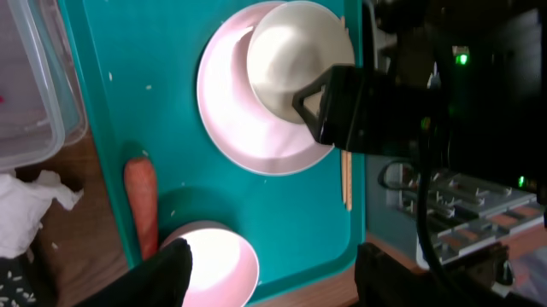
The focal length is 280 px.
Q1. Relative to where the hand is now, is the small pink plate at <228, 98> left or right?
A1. Left

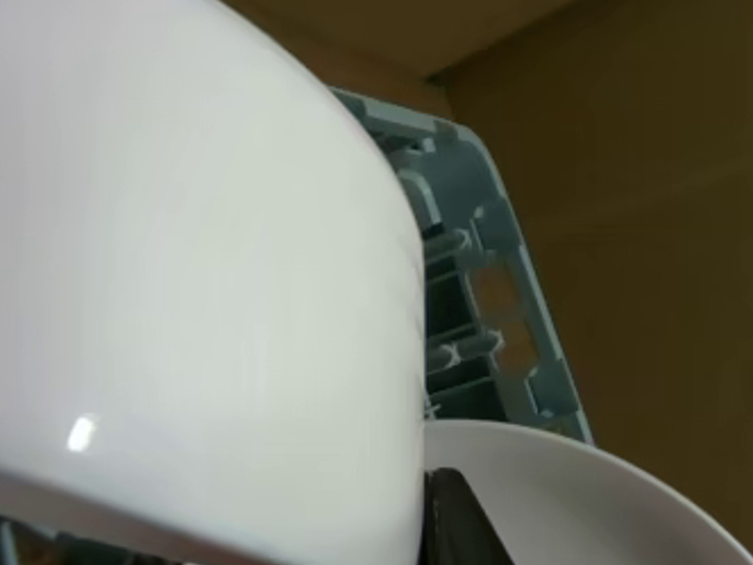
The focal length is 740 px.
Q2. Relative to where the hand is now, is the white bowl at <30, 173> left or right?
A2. Left

